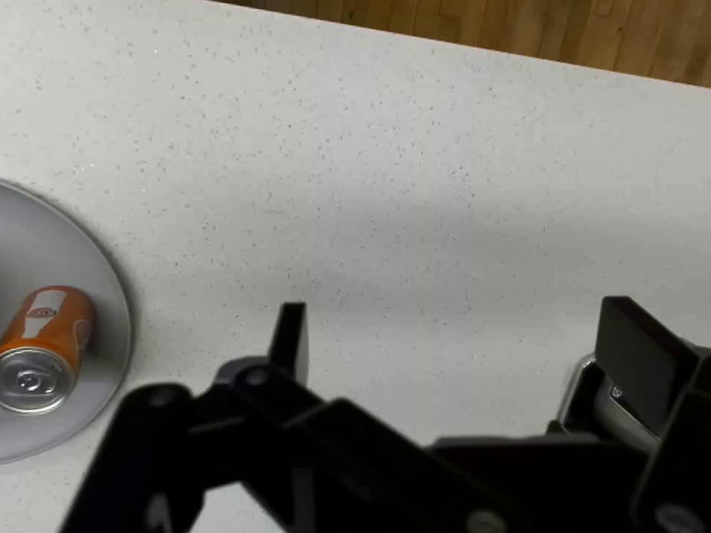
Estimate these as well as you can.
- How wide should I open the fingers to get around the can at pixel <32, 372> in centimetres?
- Maybe 6.1 centimeters.
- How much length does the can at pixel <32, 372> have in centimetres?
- Somewhere around 10.6 centimeters.
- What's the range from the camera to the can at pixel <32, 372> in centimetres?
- Depth: 36.6 centimeters.
